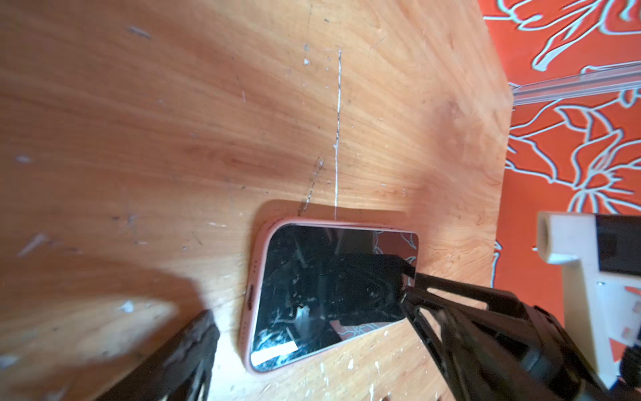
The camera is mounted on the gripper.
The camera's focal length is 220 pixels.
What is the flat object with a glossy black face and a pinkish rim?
A smartphone
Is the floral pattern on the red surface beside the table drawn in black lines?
No, the lines are white
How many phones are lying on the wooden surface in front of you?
One phone
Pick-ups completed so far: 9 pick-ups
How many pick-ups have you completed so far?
9 pick-ups
Depth reading at the case at (254,277) (centimeters)?
About 11.0cm
